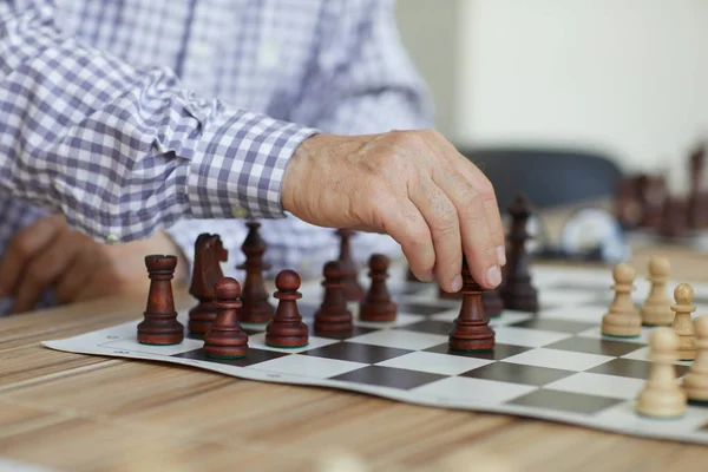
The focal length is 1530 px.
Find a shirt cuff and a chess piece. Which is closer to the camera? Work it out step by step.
Shirt cuff: at (242, 166), depth ≈ 106.4 cm
Chess piece: at (518, 262), depth ≈ 119.5 cm
Comparison: 106.4 < 119.5
Answer: shirt cuff
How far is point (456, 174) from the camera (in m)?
1.014
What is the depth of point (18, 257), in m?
1.287
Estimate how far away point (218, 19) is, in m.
1.464
